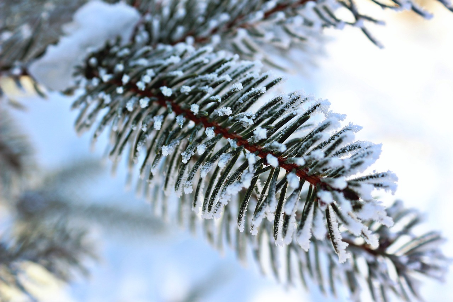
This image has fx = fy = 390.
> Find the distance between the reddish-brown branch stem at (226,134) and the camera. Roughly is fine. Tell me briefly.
The reddish-brown branch stem at (226,134) sits about 5 inches away.
